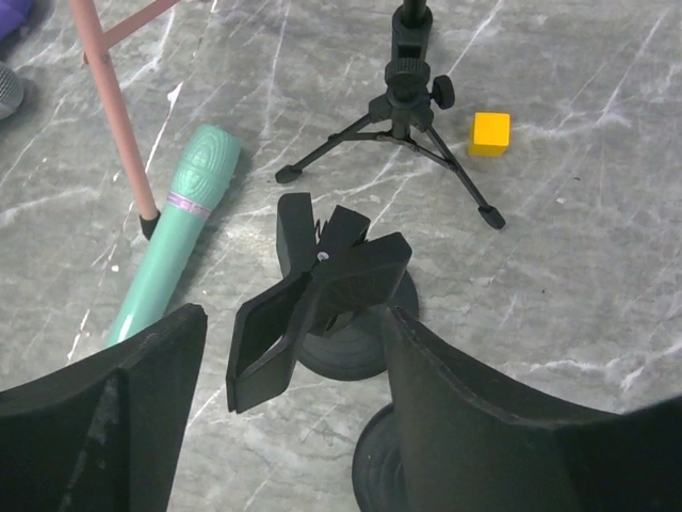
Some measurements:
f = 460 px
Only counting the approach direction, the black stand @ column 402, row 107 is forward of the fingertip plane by 18cm.
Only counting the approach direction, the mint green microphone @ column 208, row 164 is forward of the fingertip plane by 20cm.
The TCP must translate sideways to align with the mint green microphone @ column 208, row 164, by 7cm left.
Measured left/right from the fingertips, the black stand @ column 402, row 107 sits 6cm right.
